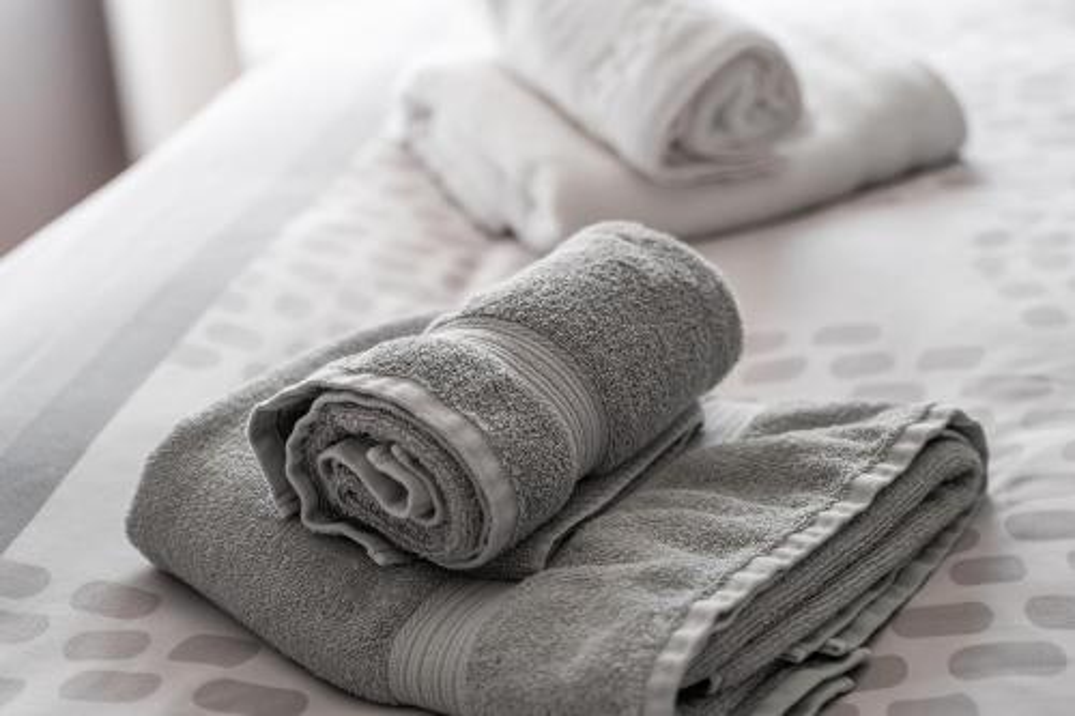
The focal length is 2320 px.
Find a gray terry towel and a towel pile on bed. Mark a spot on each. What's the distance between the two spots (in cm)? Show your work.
Gray terry towel: pixel (508, 405), depth ≈ 99.2 cm
Towel pile on bed: pixel (562, 502), depth ≈ 100.7 cm
Offset across the image ≈ 4.8 cm
Depth offset = 100.7 - 99.2 = 1.5 cm
Distance = √(offset across the image² + depth offset²) = √(4.8² + 1.5²) = 5.0 cm
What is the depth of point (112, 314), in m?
1.360
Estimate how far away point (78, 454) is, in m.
1.200
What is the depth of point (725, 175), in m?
1.510
